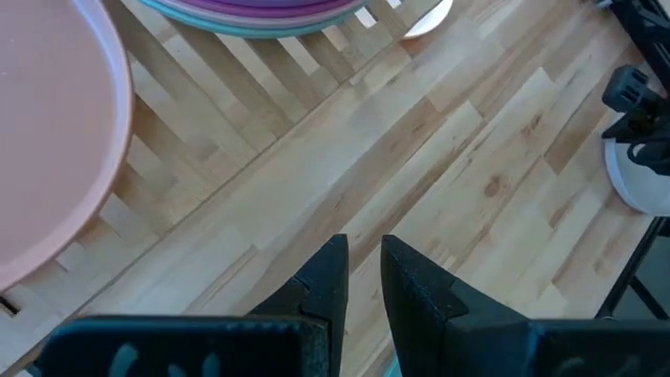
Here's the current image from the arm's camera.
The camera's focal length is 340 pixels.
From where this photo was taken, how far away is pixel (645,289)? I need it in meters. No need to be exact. The distance between the lens and pixel (645,289) is 1.81 meters.
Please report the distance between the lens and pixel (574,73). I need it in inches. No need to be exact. The distance from the camera to pixel (574,73) is 21 inches.
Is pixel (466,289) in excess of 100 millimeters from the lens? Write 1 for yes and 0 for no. 0
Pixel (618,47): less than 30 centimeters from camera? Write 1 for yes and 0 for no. 0
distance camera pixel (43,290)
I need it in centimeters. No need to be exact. The z-distance from the camera to pixel (43,290) is 16 centimeters.
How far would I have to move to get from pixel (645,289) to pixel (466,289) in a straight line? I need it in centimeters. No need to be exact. The estimated distance from pixel (466,289) to pixel (645,289) is 245 centimeters.
